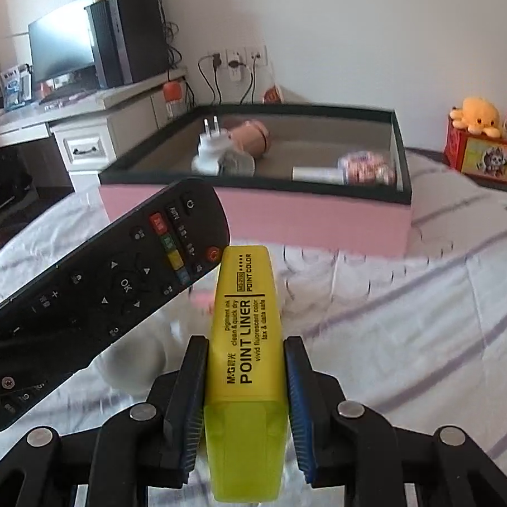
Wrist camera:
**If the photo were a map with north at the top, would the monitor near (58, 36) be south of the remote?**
no

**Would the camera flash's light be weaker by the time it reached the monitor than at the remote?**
yes

